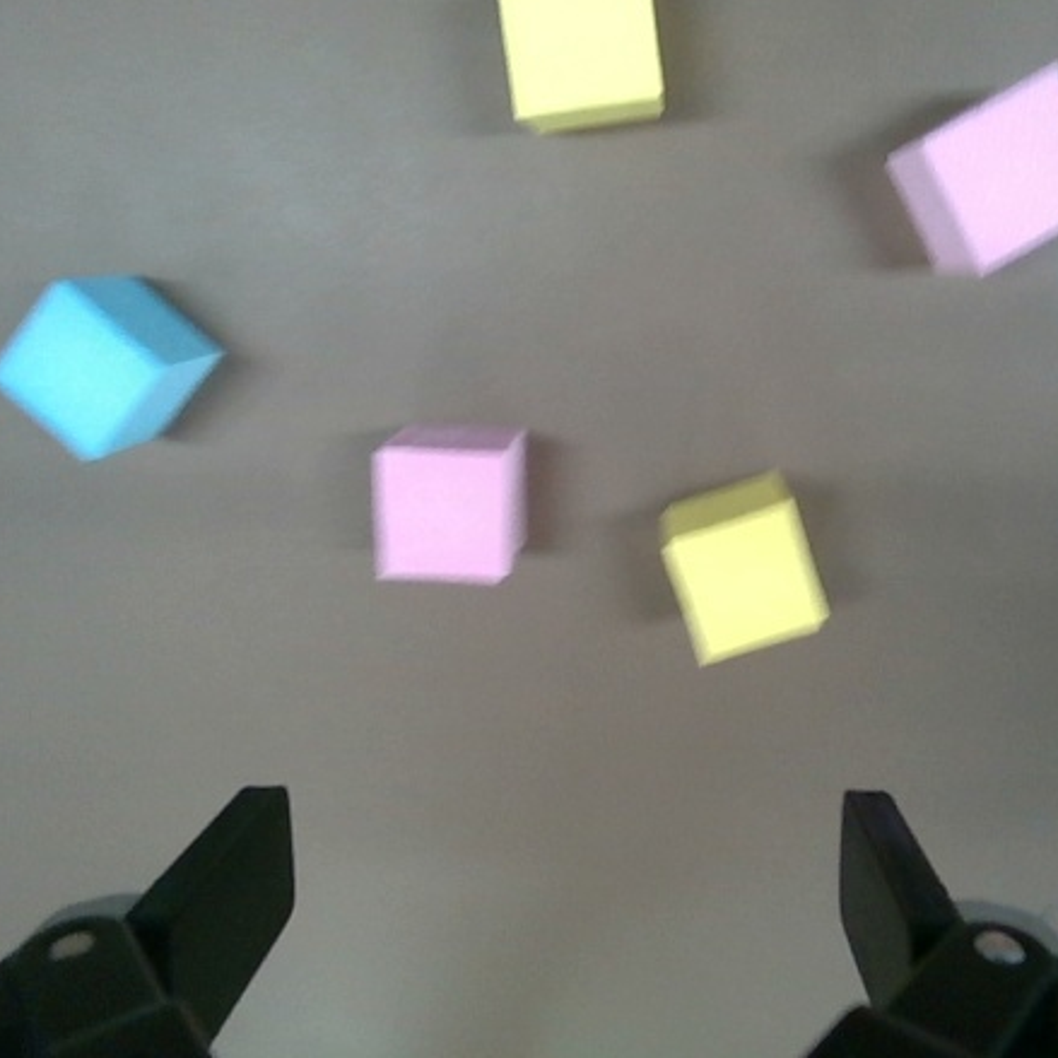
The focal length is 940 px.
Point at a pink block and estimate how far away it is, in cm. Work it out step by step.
Location: (1006, 177)
Edges: (966, 111), (1040, 243)
Size in the image = sqrt((1040 - 966)^2 + (243 - 111)^2) = 151 px
True size: about 6.3 cm
Distance = focal length * true size / size in the image = 940 * 6.3 / 151 = 39.2 cm
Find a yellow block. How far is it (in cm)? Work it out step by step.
Location: (577, 8)
Edges: (504, 45), (654, 26)
Size in the image = sqrt((654 - 504)^2 + (45 - 26)^2) = 151 px
True size: about 6.2 cm
Distance = focal length * true size / size in the image = 940 * 6.2 / 151 = 38.6 cm
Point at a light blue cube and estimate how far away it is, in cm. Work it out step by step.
Location: (100, 360)
Edges: (36, 305), (170, 420)
Size in the image = sqrt((170 - 36)^2 + (420 - 305)^2) = 177 px
True size: about 8.0 cm
Distance = focal length * true size / size in the image = 940 * 8.0 / 177 = 42.5 cm
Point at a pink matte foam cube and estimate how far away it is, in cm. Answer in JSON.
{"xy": [449, 485], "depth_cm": 43.4}
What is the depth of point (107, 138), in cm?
45.7
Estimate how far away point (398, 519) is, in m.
0.44
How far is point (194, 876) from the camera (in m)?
0.12
